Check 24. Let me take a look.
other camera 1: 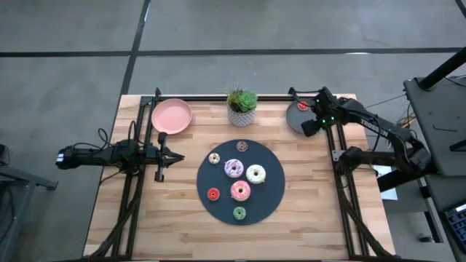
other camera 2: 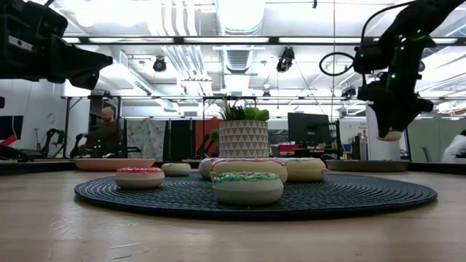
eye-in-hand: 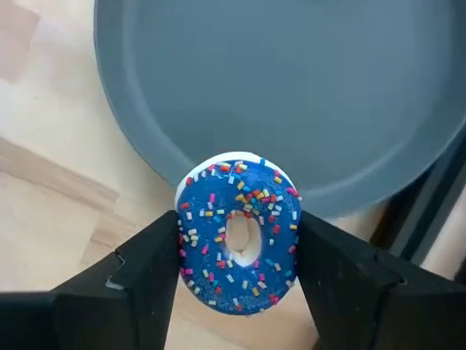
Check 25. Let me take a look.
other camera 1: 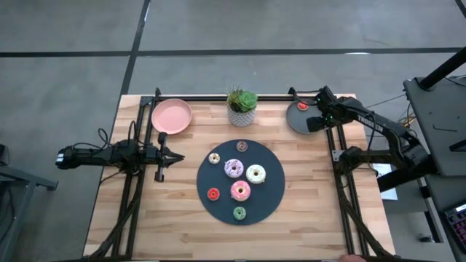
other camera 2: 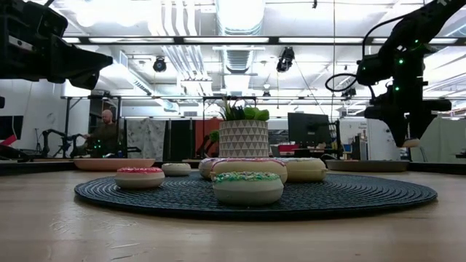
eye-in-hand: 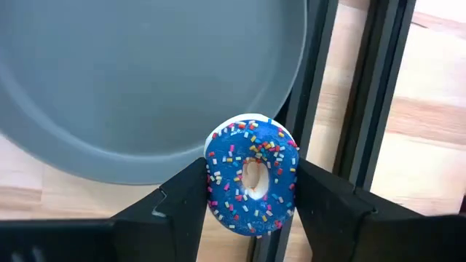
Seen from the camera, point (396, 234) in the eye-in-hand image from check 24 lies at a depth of 0.174 m.
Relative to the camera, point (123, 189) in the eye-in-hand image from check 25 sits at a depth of 0.163 m.
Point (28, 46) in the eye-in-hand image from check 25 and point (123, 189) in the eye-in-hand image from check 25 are 0.104 m apart.
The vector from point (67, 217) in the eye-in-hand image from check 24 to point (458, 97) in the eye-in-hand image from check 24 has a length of 0.226 m.
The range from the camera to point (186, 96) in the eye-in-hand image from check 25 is 0.157 m.
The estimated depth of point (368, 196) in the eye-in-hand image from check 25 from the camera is 0.068 m.
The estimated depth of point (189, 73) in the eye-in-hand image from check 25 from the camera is 0.156 m.
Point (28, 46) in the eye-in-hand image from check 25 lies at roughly 0.138 m from the camera.
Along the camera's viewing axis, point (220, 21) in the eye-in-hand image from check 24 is 0.173 m out.
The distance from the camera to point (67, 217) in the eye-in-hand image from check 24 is 0.186 m.
